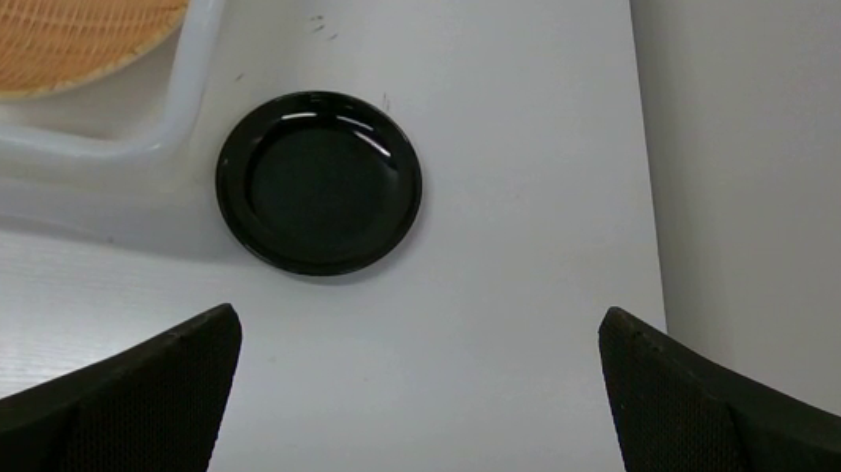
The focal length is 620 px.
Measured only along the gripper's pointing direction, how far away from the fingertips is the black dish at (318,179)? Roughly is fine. 25 centimeters
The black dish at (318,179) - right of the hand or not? no
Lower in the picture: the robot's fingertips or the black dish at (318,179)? the robot's fingertips
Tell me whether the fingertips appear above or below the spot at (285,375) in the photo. above
